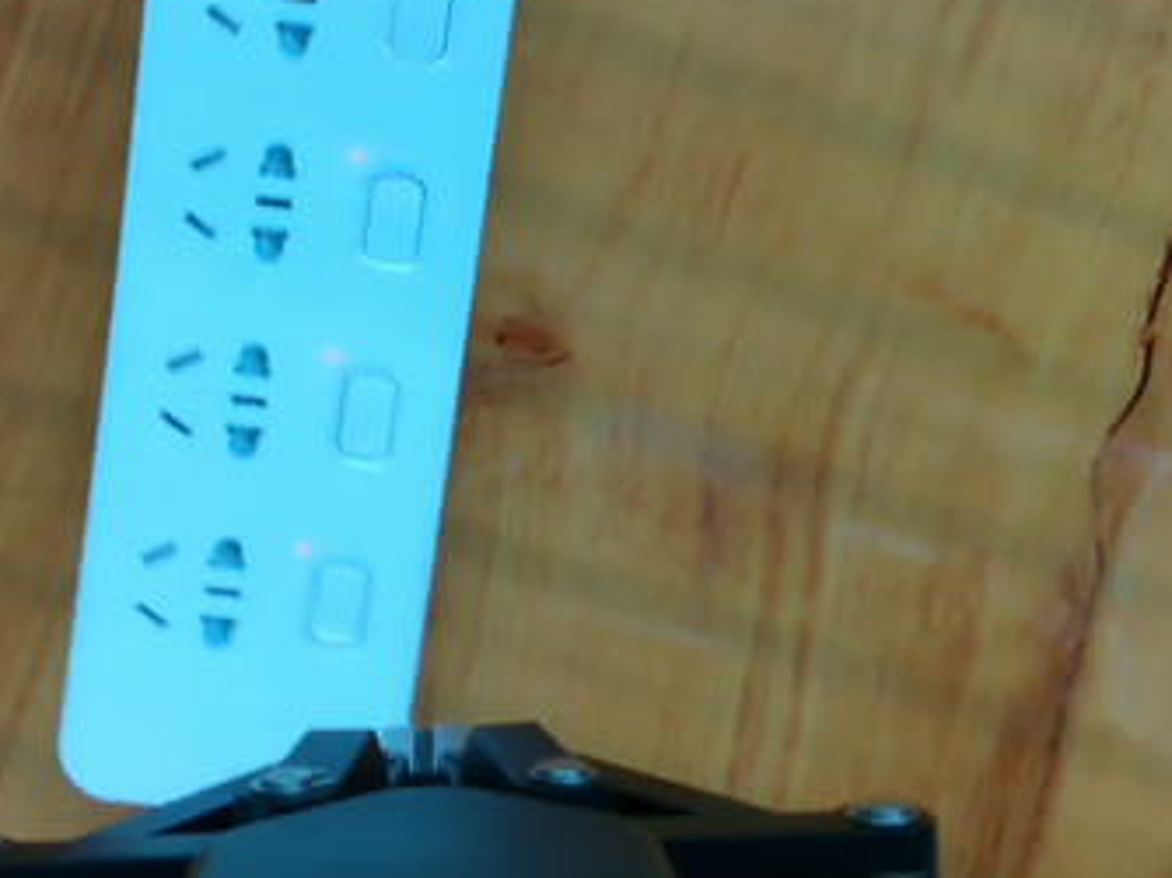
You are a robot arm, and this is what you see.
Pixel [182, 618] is 3cm above the table.
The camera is 36cm above the table.
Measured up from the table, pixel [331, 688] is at 3cm.
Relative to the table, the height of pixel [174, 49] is 3cm.
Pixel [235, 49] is 3cm above the table.
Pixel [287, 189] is 3cm above the table.
